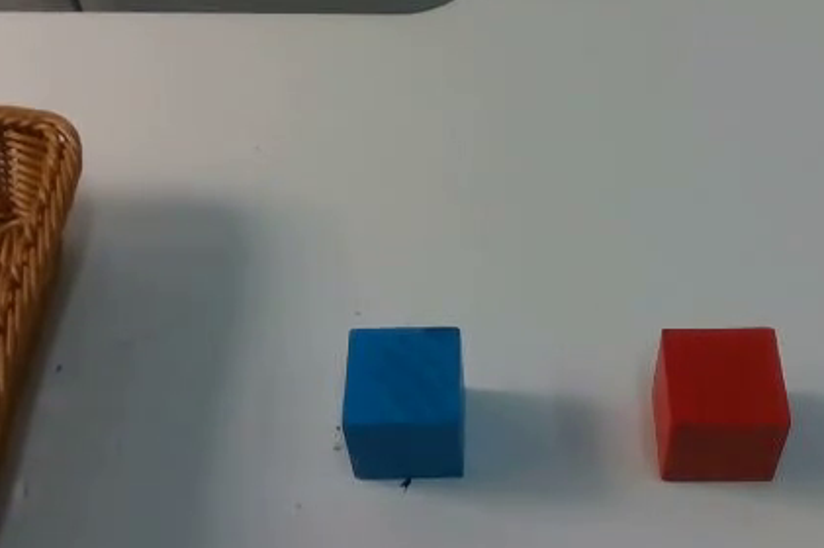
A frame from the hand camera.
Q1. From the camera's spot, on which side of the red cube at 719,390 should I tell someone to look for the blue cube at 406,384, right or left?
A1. Left

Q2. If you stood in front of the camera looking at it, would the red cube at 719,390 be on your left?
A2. Yes

